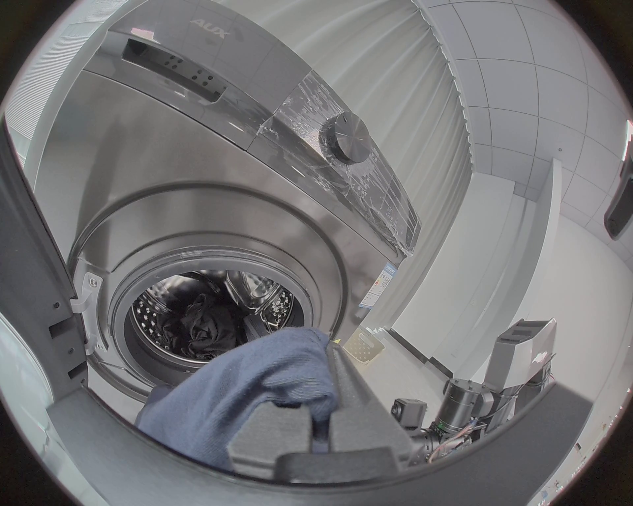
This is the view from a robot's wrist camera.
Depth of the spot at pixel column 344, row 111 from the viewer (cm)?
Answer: 16.2
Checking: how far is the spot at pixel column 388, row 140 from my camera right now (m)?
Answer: 0.873
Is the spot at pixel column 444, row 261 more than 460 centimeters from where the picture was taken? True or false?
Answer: False
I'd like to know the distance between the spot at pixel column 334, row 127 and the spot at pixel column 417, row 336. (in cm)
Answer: 261.6
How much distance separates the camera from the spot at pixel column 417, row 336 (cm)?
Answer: 198.2
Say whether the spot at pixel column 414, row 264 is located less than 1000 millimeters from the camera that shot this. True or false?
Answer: False
